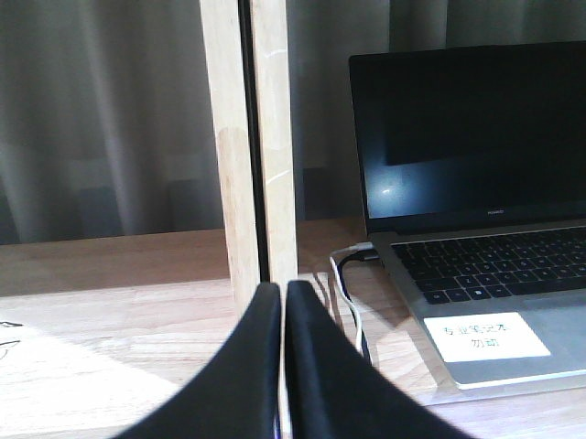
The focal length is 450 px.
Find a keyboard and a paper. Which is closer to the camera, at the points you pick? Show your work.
Keyboard: at (529, 262), depth ≈ 43.2 cm
Paper: at (477, 337), depth ≈ 34.3 cm
Comparison: 34.3 < 43.2
Closer: paper
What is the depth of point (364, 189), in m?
0.51
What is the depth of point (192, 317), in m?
0.40
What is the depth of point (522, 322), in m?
0.35
